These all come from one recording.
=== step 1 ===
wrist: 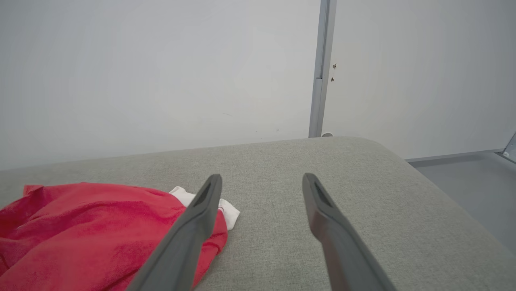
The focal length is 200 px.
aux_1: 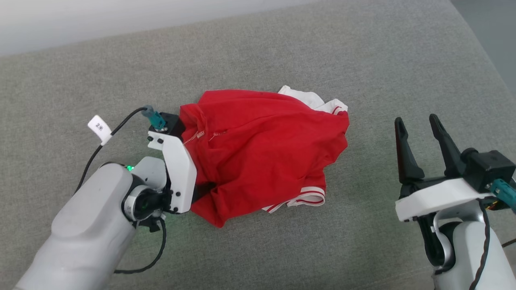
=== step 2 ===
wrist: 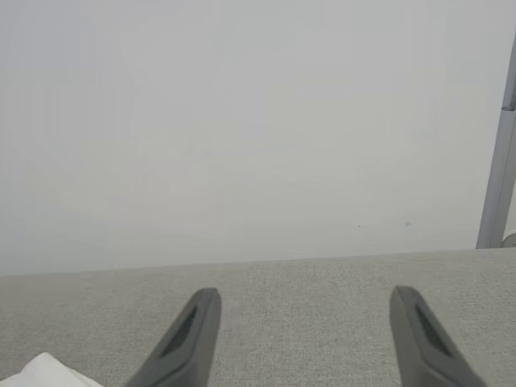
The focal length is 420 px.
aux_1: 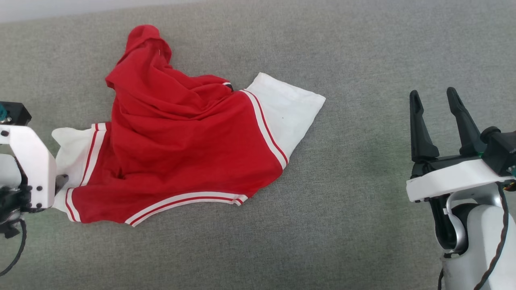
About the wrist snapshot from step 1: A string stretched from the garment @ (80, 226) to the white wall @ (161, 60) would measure 0.420 m.
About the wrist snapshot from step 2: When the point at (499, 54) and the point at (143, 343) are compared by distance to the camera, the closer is the point at (143, 343).
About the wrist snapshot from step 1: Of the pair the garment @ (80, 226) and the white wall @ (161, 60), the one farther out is the white wall.
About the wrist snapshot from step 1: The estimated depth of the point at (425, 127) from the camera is 0.760 m.
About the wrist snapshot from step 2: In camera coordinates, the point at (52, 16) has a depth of 0.480 m.
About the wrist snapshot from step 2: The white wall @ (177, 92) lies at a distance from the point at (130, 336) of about 0.289 m.
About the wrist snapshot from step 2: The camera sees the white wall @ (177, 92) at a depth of 0.506 m.
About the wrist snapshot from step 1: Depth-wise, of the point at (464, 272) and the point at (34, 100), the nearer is the point at (464, 272).
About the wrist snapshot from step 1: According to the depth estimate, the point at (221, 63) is 0.508 m from the camera.
